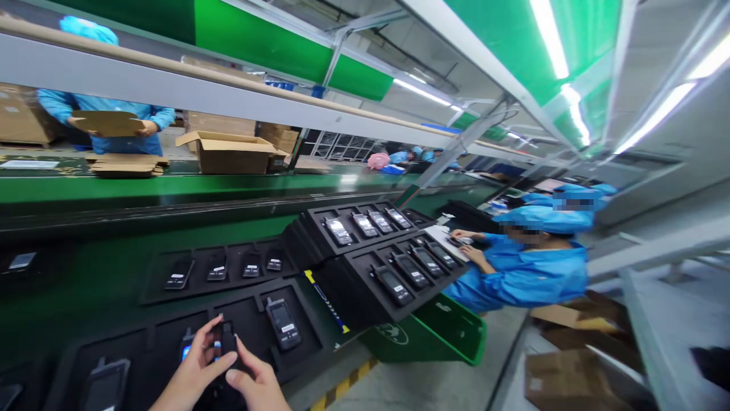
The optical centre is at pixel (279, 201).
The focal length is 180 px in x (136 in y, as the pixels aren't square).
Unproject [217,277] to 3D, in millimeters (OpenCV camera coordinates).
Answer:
(-206, 332, 596)

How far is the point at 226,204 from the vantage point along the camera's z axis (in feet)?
3.404

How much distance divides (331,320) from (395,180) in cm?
294.3

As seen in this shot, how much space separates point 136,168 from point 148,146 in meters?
0.349

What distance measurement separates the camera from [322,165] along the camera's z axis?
5.806ft

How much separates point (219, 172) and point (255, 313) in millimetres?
1160

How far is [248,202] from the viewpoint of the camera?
43.65 inches

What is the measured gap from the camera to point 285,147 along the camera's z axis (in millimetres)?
3714

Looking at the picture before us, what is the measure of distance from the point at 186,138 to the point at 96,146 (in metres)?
0.683

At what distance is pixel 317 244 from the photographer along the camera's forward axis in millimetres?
622

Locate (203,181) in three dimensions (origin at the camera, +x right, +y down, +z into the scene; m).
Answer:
(-0.578, -0.199, 1.360)

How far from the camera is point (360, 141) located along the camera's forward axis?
4.732 metres

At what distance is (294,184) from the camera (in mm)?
1808

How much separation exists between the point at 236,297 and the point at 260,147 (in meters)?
1.084

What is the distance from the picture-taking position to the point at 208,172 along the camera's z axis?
132.9 cm

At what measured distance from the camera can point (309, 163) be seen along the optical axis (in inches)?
68.18

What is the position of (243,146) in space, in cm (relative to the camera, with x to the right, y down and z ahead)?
(-23.9, -47.5, 118.3)
